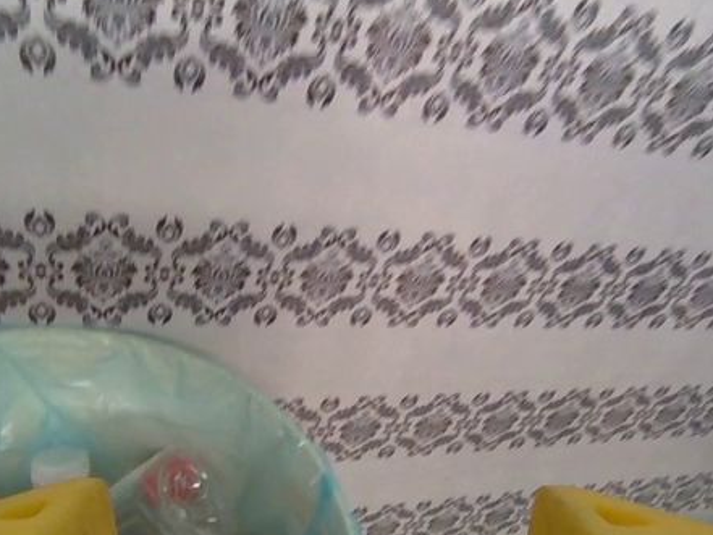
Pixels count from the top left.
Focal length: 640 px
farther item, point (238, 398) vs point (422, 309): Point (422, 309)
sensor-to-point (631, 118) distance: 355 millimetres
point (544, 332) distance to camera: 448 millimetres
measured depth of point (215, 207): 311 millimetres
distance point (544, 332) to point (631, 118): 158 millimetres
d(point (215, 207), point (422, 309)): 152 millimetres
